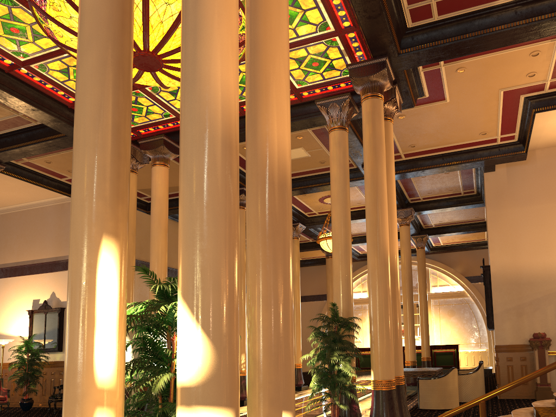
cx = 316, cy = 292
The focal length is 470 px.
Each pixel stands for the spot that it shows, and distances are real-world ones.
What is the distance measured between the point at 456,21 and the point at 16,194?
13.1 meters

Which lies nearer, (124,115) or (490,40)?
(124,115)

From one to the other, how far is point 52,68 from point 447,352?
17266mm

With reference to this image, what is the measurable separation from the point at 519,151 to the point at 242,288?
7751mm

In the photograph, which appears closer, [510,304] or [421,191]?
[510,304]

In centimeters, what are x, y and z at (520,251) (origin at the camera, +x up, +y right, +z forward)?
(105, 523, 1205)

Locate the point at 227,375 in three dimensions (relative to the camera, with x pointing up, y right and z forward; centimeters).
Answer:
(-45, -47, 258)

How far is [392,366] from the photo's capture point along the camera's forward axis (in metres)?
7.04

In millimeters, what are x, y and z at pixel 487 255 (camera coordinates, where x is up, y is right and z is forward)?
(1808, 8354, 22978)

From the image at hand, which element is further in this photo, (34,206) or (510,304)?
(34,206)

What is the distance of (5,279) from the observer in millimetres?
14956

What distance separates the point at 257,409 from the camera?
329 centimetres

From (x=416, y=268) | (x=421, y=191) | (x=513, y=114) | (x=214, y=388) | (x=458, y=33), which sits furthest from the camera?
(x=416, y=268)

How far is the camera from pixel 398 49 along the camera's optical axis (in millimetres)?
7240

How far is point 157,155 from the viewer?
9860 millimetres

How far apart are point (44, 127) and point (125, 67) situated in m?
8.10

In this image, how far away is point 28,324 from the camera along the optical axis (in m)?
14.4

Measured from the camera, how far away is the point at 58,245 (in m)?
14.3

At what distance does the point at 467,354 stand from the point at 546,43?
1697cm

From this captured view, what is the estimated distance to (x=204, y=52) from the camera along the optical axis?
9.00 feet

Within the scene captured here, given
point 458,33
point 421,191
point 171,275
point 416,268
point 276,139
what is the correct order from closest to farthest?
1. point 276,139
2. point 458,33
3. point 421,191
4. point 171,275
5. point 416,268

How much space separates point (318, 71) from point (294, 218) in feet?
27.1

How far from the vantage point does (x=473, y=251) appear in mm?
23212
